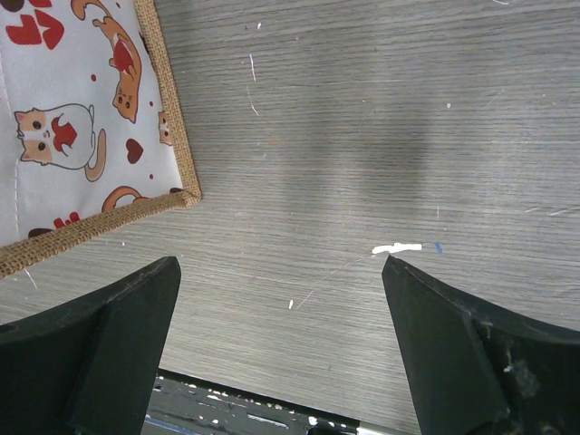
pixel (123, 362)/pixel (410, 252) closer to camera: pixel (123, 362)
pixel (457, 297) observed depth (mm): 97
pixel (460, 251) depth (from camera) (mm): 221
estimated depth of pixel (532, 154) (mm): 193
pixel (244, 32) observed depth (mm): 225
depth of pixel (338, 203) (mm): 238
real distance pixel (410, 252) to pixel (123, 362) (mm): 184
